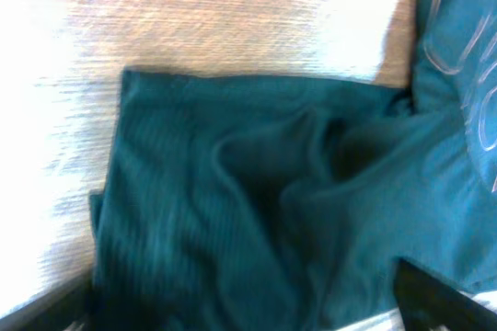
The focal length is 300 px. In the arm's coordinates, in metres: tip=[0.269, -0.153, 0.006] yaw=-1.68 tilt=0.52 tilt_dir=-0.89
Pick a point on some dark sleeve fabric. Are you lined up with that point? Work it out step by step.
Dark sleeve fabric: at (291, 179)
Going straight down, the gripper lands at: (233, 246)
Gap right in the picture ≈ 0.024 m
Gap up in the picture ≈ 0.026 m
Picture right, in the arm's axes = (cos(yaw), sin(yaw)) = (cos(-1.68), sin(-1.68)) = (-0.109, -0.994)
Picture up, in the arm's axes = (-sin(yaw), cos(yaw)) = (0.994, -0.109)
Move = gap right * picture right + gap up * picture up = 0.024 * (-0.109, -0.994) + 0.026 * (0.994, -0.109) = (0.023, -0.027) m
Goal = tip + move = (0.269, -0.153) + (0.023, -0.027) = (0.292, -0.180) m
Distance to move = sqrt(0.023^2 + (-0.027)^2) = 0.035 m
Lined up (within 0.02 m)? 0.035 >= 0.02, so no
